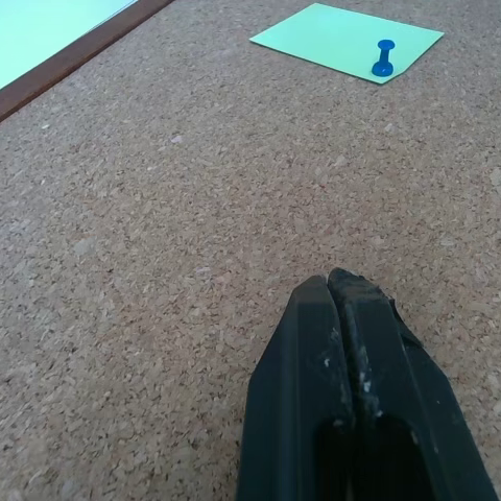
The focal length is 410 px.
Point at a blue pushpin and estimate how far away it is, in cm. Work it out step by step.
Pixel: (384, 57)
Opposite edges: (382, 76), (383, 40)
Apparent span = √((383 - 382)² + (76 - 40)²) = 36 px
Actual span ≈ 1.4 cm
Distance = focal length · actual span / apparent span = 410 · 1.4 / 36 = 15.9 cm
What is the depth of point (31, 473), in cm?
8.6
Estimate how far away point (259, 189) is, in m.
0.133
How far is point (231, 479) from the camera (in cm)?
8.3
